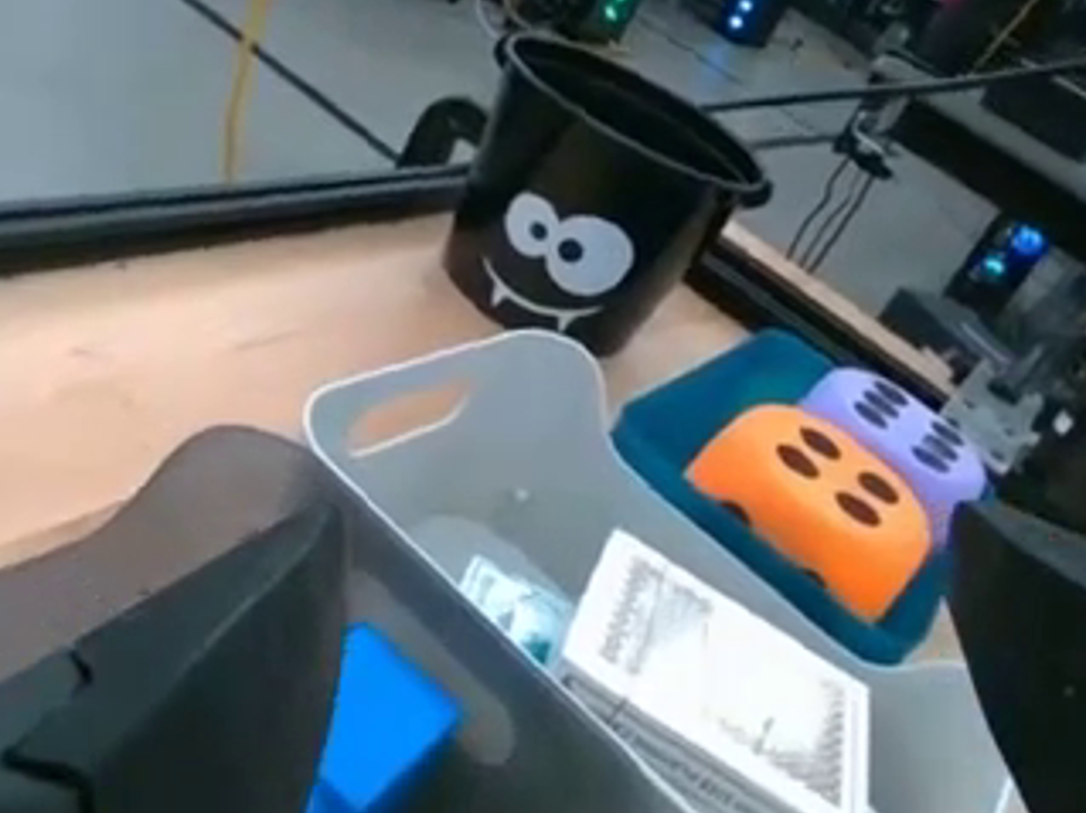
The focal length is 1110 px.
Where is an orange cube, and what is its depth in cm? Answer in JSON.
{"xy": [784, 471], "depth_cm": 37.3}
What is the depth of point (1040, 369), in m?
0.768
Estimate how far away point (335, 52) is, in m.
3.210
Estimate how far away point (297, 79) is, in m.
2.779
